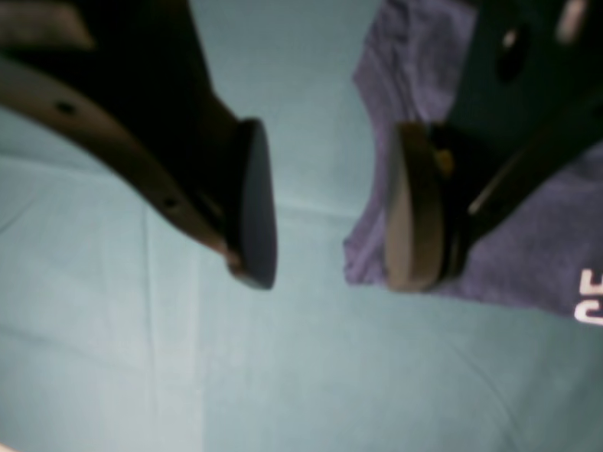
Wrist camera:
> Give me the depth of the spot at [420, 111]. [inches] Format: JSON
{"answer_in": 10.7}
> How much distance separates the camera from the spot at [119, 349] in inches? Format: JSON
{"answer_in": 19.8}
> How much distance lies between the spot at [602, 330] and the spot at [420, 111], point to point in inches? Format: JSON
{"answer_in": 8.2}
